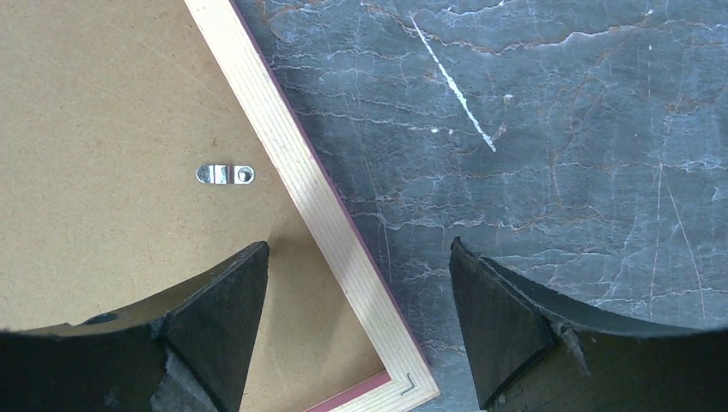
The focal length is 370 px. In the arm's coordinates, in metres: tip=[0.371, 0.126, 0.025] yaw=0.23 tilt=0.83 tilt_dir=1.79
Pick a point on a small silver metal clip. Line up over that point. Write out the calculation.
Small silver metal clip: pixel (213, 173)
Going straight down, the gripper lands at: (358, 248)
Gap right in the image ≈ -0.062 m
Gap up in the image ≈ 0.031 m
Image right, in the arm's axes = (cos(yaw), sin(yaw)) = (cos(0.23), sin(0.23)) = (0.974, 0.228)
Image up, in the arm's axes = (-sin(yaw), cos(yaw)) = (-0.228, 0.974)
Move = gap right · image right + gap up · image up = -0.062 · (0.974, 0.228) + 0.031 · (-0.228, 0.974) = (-0.067, 0.016) m
Target = tip + move = (0.371, 0.126) + (-0.067, 0.016) = (0.304, 0.142) m
Length of the move = √((-0.067)² + 0.016²) = 0.069 m
Lined up already (within 0.02 m)? 0.069 ≥ 0.02, so no
